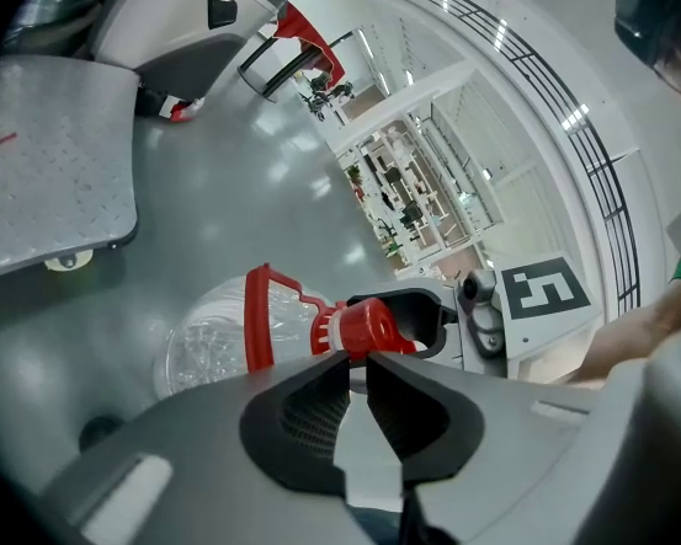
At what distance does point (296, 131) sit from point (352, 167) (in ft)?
3.978

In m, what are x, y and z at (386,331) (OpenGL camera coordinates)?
(0.039, -0.052, -0.157)

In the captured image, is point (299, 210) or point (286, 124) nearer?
point (299, 210)

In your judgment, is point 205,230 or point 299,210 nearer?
point 205,230

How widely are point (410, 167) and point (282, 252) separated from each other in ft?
7.314

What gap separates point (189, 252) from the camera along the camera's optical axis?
534 mm

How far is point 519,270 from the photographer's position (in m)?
0.118

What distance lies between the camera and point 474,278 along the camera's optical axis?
0.462 ft

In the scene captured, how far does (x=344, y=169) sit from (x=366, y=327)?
3.208 metres

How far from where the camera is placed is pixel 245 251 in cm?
74.3

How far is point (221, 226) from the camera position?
0.674 meters

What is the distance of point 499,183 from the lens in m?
2.873

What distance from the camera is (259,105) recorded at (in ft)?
4.144

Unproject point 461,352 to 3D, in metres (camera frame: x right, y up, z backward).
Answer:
(0.094, -0.065, -0.125)

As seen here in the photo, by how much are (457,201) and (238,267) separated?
7.921 ft

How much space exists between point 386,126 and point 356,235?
71.89 inches

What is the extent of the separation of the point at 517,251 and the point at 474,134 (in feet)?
9.972

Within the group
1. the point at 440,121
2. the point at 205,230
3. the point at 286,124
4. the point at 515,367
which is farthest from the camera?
the point at 440,121

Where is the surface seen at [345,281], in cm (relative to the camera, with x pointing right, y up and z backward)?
(3.5, -6.3, -136.4)

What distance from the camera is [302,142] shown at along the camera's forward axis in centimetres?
175.9

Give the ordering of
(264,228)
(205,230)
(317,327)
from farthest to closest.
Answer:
(264,228)
(205,230)
(317,327)

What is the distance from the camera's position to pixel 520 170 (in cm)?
207.3

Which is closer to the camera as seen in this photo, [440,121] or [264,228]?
[264,228]
